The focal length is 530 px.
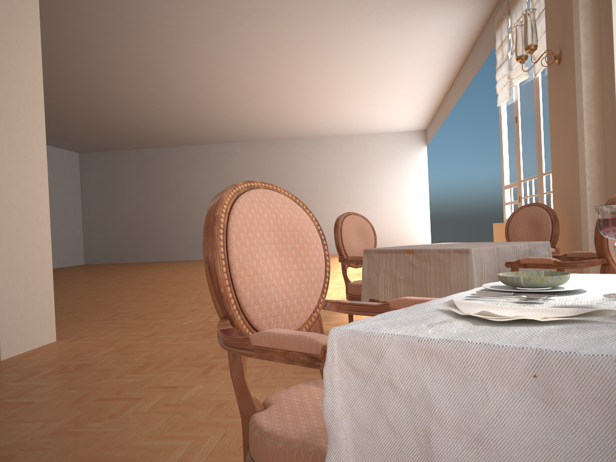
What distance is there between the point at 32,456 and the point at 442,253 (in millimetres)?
2053

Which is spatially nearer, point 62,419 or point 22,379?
point 62,419

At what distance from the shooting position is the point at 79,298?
302 inches

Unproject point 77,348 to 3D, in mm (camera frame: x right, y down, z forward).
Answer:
(-1749, 838, 4043)

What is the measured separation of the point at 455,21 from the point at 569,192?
565cm

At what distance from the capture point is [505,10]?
6.83 m

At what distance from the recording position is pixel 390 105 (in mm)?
13943

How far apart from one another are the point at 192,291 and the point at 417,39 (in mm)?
5637

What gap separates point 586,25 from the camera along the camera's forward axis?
3.46m

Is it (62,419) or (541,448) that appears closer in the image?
(541,448)

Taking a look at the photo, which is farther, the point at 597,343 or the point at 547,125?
the point at 547,125

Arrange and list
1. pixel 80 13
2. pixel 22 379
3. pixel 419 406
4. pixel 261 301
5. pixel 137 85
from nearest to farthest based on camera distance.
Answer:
pixel 419 406 < pixel 261 301 < pixel 22 379 < pixel 80 13 < pixel 137 85

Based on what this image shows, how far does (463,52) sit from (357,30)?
247cm

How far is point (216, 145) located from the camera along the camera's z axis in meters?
18.5

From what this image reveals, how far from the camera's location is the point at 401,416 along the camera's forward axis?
593 millimetres

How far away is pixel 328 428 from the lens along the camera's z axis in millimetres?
654

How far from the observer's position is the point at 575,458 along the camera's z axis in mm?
480

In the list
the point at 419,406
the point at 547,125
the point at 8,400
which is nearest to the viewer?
the point at 419,406

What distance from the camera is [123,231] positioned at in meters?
19.0

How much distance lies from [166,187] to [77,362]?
1580 cm

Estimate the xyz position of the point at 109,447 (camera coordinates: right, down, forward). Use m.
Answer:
(-0.77, 0.81, 2.06)

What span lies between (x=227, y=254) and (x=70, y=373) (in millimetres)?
2569

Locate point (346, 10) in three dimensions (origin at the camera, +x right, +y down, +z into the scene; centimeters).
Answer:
(57, -331, 778)
